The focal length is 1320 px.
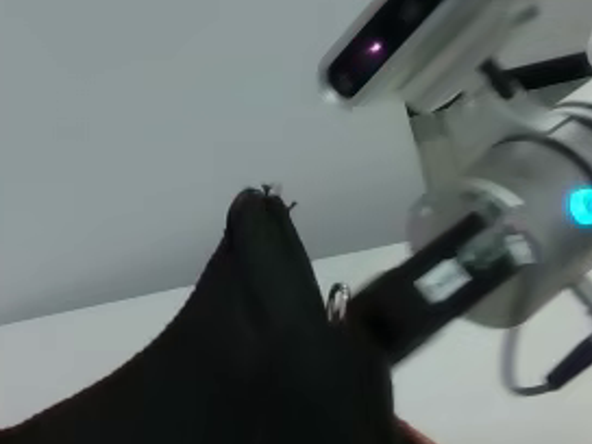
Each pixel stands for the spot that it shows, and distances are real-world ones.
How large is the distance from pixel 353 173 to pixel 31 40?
22.8cm

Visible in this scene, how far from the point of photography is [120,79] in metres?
0.847

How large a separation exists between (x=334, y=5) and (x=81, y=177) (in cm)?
20.1

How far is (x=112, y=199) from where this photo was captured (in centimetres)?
87.9

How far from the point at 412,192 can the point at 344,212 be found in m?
0.045

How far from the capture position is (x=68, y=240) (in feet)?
2.920

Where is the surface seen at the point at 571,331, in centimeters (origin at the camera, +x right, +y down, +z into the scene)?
(14.1, 5.6, 72.4)

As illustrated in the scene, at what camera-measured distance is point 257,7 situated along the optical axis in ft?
2.736

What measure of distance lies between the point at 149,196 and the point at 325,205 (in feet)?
0.383

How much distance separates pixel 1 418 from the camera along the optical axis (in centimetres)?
78.7

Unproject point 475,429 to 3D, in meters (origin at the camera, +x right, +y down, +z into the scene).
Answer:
(0.085, 0.099, 0.669)

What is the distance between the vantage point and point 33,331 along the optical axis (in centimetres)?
87.8

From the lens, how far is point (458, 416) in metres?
0.682

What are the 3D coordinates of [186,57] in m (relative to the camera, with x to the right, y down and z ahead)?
(-0.069, -0.105, 0.844)

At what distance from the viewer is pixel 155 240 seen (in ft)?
2.927

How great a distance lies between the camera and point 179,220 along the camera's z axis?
34.93 inches
